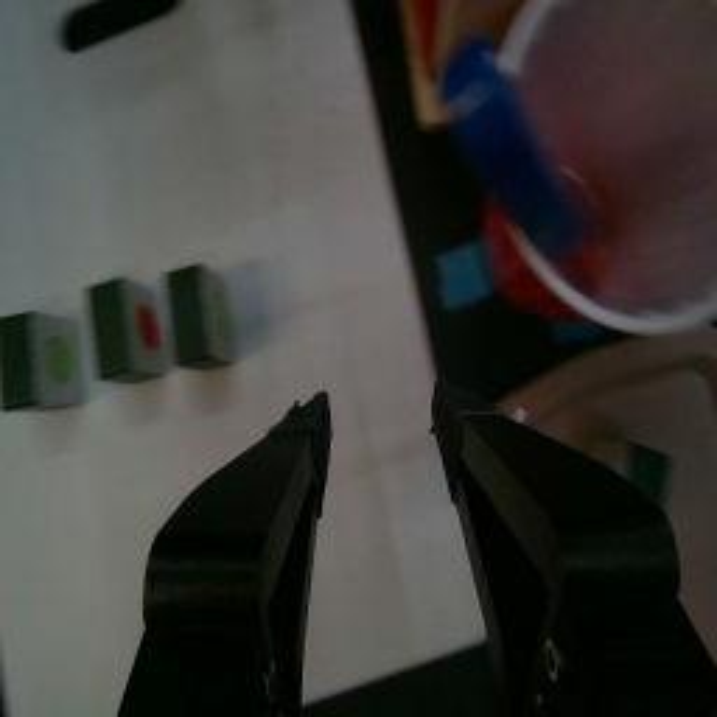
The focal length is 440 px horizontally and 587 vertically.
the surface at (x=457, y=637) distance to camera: 23.3cm
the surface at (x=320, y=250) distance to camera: 25.2cm
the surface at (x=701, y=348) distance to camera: 22.7cm
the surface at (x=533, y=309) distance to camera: 22.7cm
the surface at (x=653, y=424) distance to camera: 23.4cm
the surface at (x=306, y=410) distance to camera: 12.5cm
